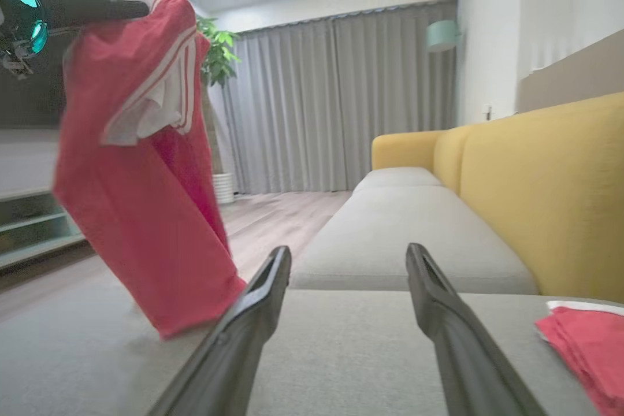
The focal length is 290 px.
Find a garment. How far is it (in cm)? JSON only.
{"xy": [143, 190], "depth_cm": 30.0}
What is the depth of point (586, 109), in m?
0.525
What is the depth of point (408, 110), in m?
3.425
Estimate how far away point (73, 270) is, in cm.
167.9
